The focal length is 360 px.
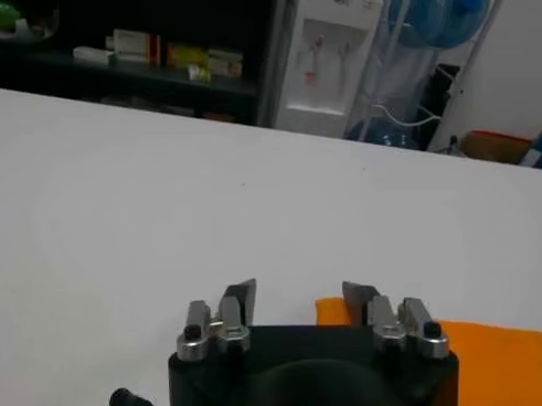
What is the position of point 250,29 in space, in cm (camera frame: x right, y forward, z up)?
(-8.3, 144.9, 69.2)

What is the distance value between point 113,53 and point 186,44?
27.2 cm

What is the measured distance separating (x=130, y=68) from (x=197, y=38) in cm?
28.5

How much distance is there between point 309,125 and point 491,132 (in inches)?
39.44

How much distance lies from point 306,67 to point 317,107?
0.538 feet

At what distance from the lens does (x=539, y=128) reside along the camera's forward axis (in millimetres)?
1803

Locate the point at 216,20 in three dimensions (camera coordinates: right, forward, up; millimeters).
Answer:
(-212, 1434, 717)

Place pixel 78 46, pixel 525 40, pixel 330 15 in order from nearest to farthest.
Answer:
pixel 330 15 → pixel 78 46 → pixel 525 40

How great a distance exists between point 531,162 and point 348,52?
109.2 cm

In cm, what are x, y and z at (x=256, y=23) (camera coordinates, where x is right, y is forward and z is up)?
(-5.6, 144.7, 71.3)

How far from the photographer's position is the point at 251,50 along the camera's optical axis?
1.493m

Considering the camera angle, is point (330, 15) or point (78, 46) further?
point (78, 46)

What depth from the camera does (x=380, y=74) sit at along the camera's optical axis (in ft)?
4.978

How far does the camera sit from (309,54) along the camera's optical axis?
1.346 meters

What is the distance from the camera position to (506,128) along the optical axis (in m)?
1.808

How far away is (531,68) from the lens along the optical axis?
164.2cm

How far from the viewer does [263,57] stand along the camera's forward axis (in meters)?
1.383

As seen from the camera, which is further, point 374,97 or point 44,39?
point 374,97

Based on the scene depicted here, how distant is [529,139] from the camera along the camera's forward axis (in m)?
1.814

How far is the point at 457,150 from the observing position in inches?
69.72

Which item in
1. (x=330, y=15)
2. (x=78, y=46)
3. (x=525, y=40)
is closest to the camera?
(x=330, y=15)

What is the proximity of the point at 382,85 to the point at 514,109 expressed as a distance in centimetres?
76.6
